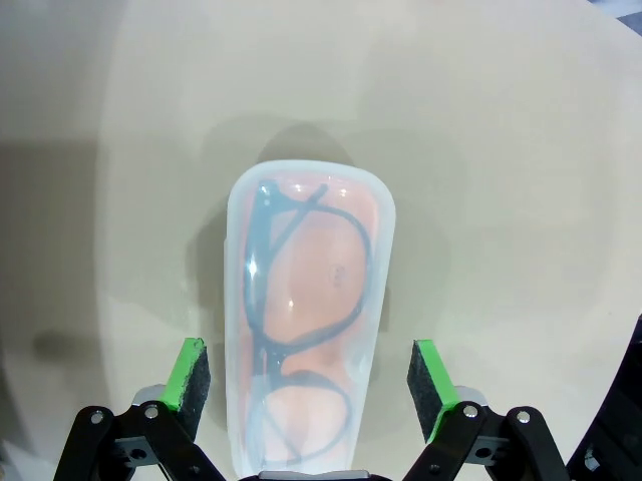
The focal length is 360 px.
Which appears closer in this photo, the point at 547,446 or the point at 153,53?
the point at 547,446

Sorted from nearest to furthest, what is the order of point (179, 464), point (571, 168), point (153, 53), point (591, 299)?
point (179, 464)
point (153, 53)
point (571, 168)
point (591, 299)

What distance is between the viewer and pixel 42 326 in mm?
156

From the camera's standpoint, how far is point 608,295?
171 millimetres

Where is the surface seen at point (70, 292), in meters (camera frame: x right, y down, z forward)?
(-0.126, 0.023, 0.152)

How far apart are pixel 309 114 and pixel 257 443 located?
0.161 meters

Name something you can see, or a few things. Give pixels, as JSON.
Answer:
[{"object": "pale pink translucent glasses case", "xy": [306, 330]}]

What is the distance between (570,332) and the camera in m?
0.176

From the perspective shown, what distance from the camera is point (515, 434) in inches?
3.08

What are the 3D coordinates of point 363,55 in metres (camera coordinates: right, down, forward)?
(0.017, -0.076, 0.130)

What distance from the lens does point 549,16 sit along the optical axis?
0.125m

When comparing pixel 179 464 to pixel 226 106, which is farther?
pixel 226 106

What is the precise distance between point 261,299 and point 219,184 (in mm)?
50

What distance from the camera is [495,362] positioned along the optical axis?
0.177m

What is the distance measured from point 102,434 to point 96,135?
4.73 inches

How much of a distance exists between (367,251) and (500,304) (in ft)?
0.255

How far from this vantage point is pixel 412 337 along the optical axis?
168 mm

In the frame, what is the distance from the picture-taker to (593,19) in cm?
12.4
